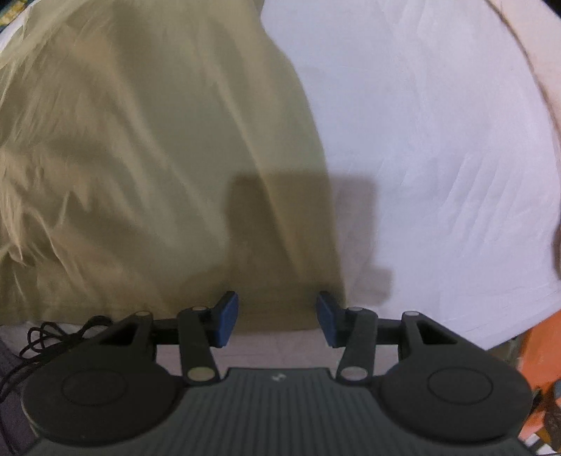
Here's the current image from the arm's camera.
Based on this photo, what's the distance between pixel (413, 315) and pixel (439, 247)? Report lengths in millimeters. -> 71
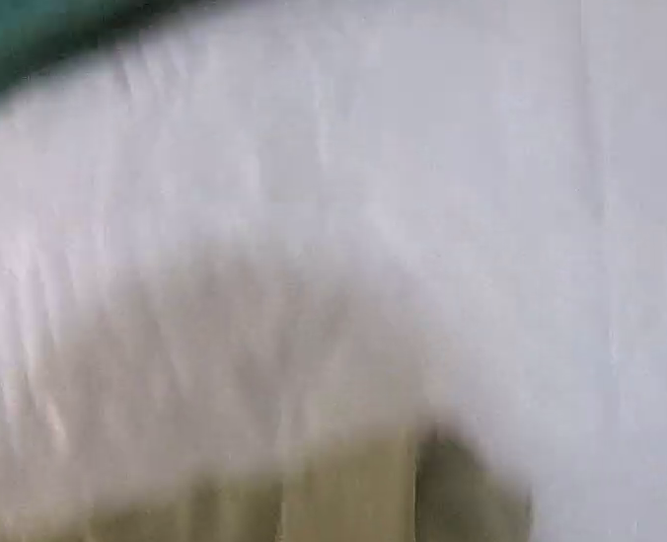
Based on this photo, what's the distance between pixel (57, 449) and pixel (148, 385)? Report lengths in millimeters. -> 51
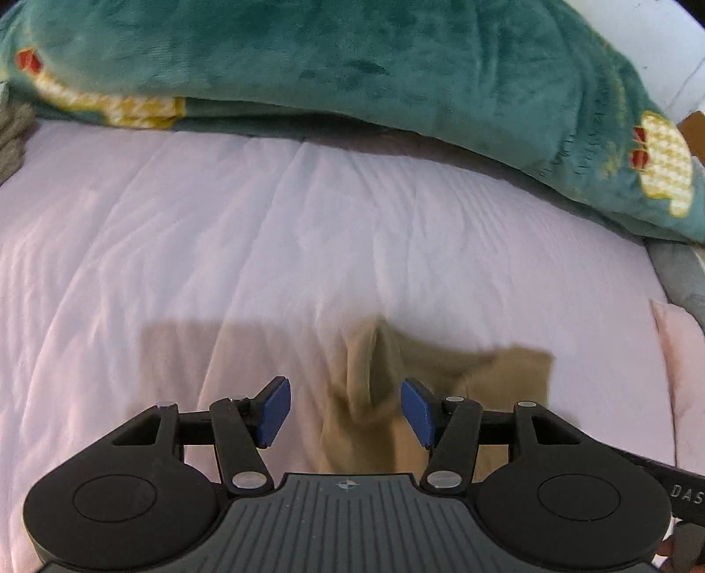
Based on this photo, what's the distance between pixel (320, 257) and pixel (83, 243)? Report lengths in millimeters. -> 209
